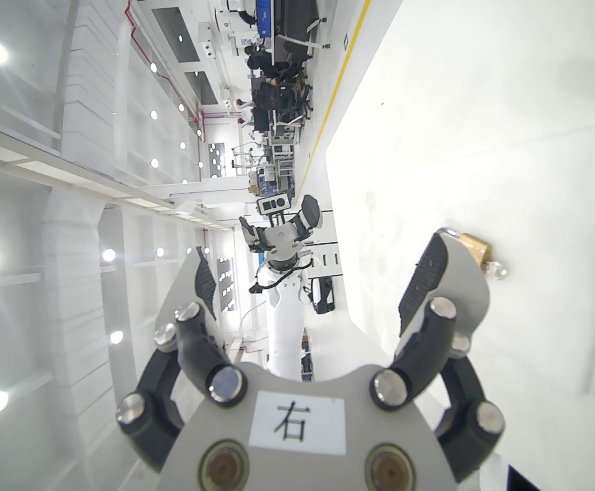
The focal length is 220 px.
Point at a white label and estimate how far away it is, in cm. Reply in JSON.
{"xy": [288, 421], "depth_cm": 5.1}
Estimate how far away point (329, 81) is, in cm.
249.4
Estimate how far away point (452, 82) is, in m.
0.22
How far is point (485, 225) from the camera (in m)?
0.21
